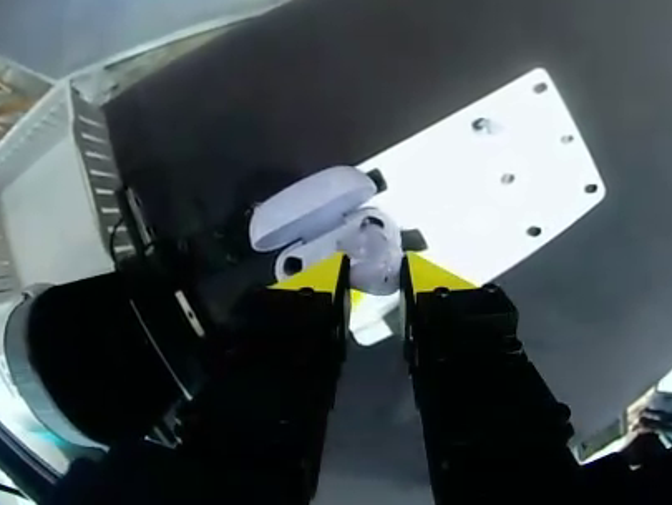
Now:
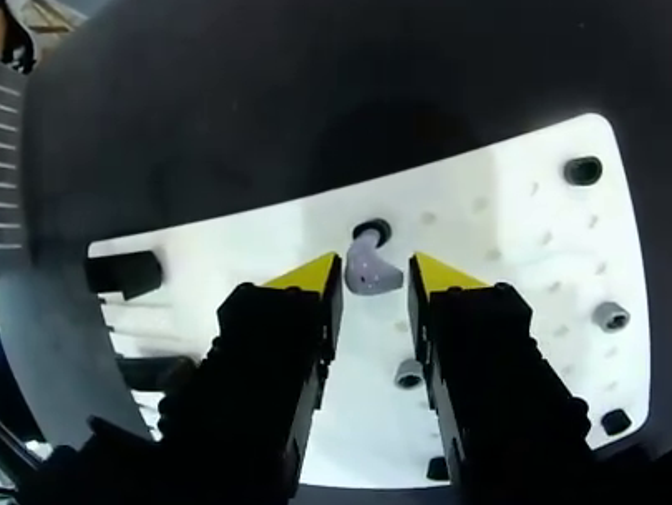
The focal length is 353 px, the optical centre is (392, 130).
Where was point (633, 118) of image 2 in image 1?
[563, 71]
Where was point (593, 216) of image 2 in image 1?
[559, 106]
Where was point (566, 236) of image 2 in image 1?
[552, 114]
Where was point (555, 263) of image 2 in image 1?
[551, 124]
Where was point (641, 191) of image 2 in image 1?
[572, 96]
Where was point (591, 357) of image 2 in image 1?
[577, 160]
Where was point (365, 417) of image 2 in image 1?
[506, 217]
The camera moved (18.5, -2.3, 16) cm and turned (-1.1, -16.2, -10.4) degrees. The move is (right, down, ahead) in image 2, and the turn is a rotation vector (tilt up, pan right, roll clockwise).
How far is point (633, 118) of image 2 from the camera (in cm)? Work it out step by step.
Same point in image 1: (563, 71)
Lens distortion: too large to triangulate
Depth ≈ 11.9 cm
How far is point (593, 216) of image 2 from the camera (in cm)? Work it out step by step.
Same point in image 1: (559, 106)
Lens distortion: too large to triangulate
Depth ≈ 11.1 cm
